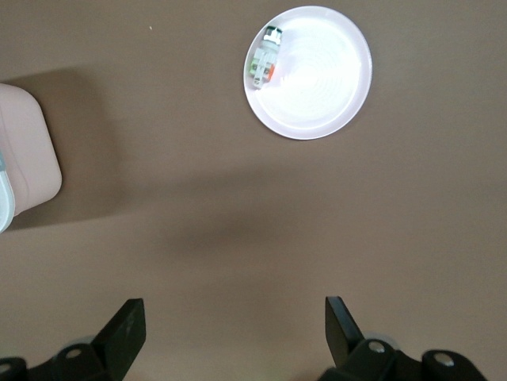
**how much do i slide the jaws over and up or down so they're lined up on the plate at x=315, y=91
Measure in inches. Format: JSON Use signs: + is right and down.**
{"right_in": 4.2, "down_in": -6.9}

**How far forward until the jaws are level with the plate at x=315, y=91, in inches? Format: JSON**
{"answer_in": 12.7}

